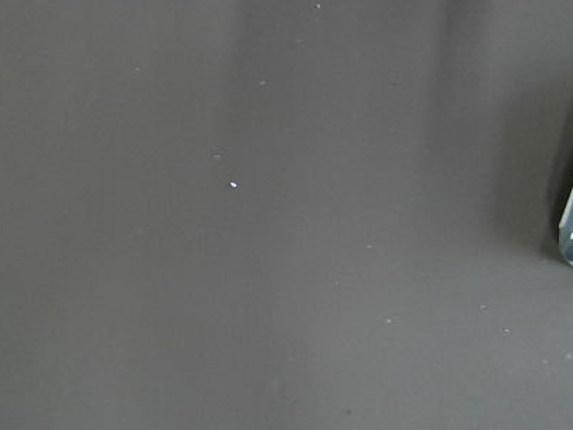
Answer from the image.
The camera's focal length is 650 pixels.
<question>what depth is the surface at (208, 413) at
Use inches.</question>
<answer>15.5 in from the camera.</answer>
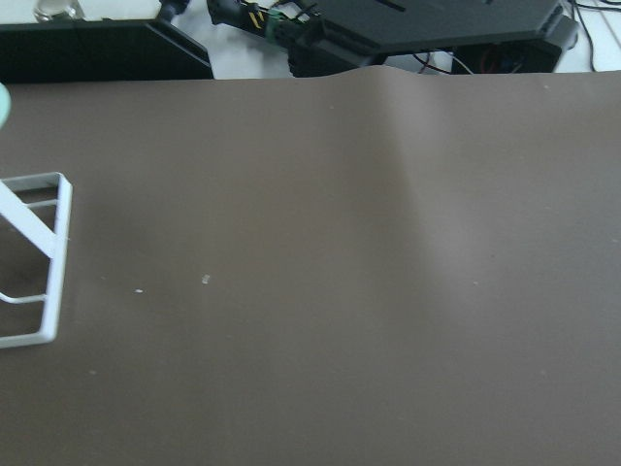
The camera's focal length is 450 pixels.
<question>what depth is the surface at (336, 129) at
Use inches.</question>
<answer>15.6 in from the camera.</answer>
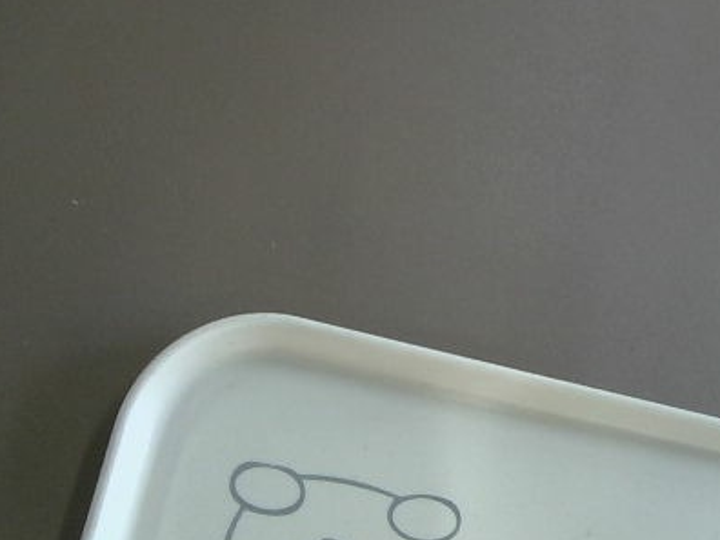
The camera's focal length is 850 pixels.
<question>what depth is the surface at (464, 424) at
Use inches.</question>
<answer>9.0 in from the camera.</answer>
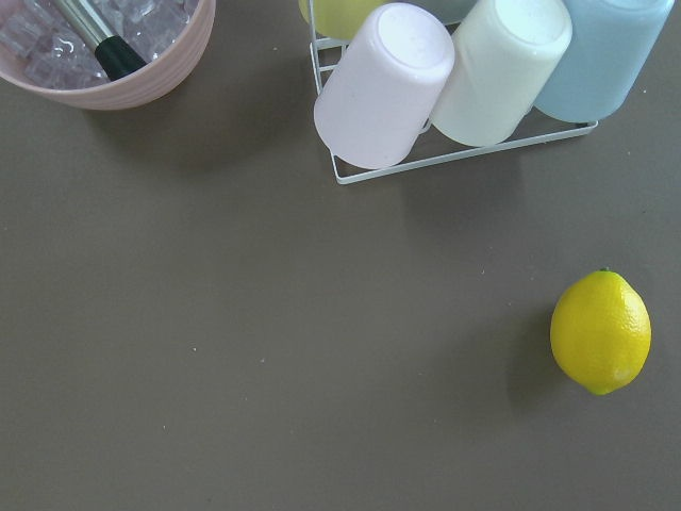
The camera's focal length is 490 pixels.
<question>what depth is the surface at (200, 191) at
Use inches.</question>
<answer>17.2 in from the camera.</answer>
